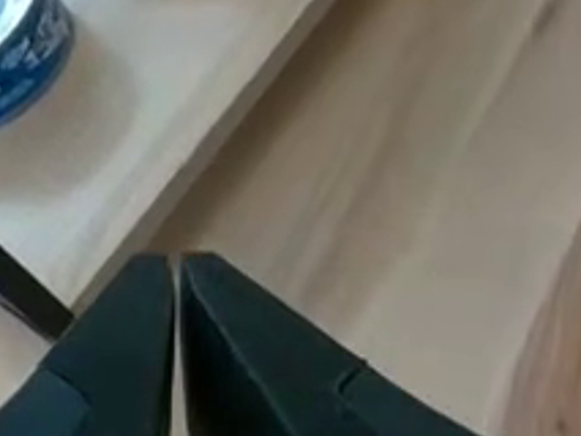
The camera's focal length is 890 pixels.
The range from the camera to pixel (391,25) is 37.3 cm.
For pixel (402,415) versus pixel (353,34), closer to the camera is pixel (402,415).
Looking through the camera, pixel (121,369) is about 7.4 cm away.
As the crow flies, pixel (353,34) to pixel (402,415) is 31.8 cm.
Seen from the camera, pixel (91,380) lies at a depth of 7.1 cm.
